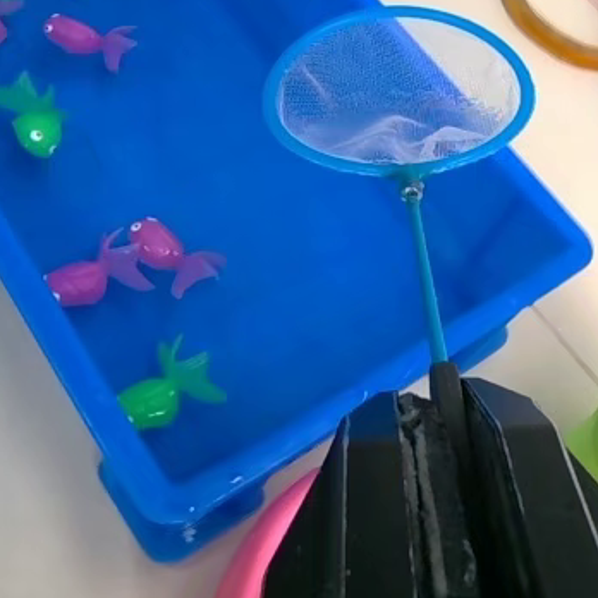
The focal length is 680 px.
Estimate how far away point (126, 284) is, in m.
0.266
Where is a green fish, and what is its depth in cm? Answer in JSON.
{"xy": [38, 124], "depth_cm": 27.0}
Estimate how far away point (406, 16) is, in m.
0.203
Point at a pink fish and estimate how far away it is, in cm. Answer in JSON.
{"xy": [160, 248], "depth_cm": 26.6}
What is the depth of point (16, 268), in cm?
19.9
